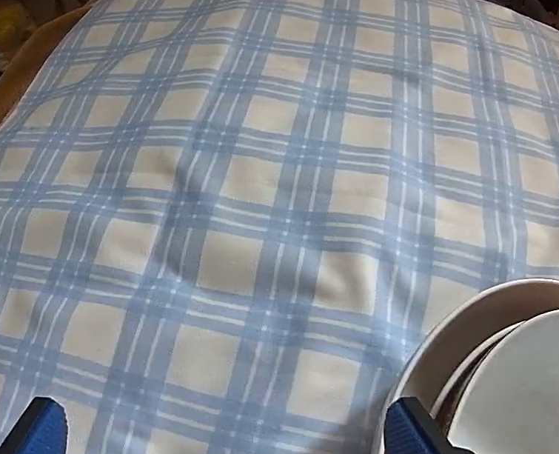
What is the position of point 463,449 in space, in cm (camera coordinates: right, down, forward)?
(4.2, 4.7, 8.5)

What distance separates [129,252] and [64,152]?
0.10m

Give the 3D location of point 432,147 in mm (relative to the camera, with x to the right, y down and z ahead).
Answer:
(92, -49, 262)

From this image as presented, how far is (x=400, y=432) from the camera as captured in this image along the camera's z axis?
4.05 inches

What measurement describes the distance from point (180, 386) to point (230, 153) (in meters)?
0.13

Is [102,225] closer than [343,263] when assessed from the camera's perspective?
No

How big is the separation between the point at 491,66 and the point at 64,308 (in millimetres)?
332

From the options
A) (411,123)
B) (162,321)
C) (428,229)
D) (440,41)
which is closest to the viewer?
(162,321)

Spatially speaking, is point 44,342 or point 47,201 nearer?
point 44,342

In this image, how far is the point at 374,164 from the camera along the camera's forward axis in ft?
0.82

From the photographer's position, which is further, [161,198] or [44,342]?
[161,198]

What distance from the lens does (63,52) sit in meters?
0.35

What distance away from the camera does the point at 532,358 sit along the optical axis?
138mm

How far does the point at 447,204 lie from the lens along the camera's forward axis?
23.9 centimetres

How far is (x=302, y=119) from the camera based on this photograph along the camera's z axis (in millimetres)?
270

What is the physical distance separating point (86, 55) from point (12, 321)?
0.23 m

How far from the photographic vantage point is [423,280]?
0.704ft

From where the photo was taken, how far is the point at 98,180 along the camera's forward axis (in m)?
0.26

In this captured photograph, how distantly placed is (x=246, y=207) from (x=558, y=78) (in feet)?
0.90

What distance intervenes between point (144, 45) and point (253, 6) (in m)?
0.09

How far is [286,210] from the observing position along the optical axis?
235 millimetres

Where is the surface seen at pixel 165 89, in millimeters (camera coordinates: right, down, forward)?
(-74, -94, 291)

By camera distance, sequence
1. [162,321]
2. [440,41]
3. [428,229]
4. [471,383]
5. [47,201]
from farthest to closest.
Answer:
1. [440,41]
2. [47,201]
3. [428,229]
4. [162,321]
5. [471,383]
